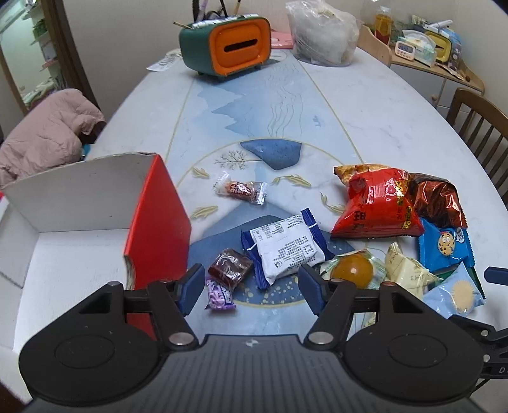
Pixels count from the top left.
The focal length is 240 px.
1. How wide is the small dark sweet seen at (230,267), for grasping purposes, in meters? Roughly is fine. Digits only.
0.03
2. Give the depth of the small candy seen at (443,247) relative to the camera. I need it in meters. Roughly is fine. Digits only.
0.19
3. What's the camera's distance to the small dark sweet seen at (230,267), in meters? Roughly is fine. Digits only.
0.20
